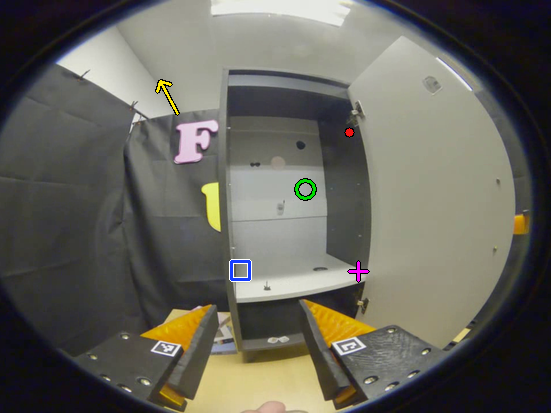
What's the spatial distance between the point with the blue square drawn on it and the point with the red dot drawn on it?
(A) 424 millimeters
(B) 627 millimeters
B
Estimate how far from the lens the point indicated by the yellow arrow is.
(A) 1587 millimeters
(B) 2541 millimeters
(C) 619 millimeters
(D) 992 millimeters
A
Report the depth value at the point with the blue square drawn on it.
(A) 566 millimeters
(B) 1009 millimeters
A
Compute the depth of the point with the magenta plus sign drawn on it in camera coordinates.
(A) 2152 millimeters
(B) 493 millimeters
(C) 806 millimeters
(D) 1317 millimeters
B
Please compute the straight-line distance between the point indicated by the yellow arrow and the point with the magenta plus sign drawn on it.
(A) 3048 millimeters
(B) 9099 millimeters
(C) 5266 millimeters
A
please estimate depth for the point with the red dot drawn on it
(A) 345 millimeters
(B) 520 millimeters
B
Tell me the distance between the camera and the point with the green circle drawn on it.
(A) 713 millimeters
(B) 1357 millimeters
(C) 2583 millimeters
A
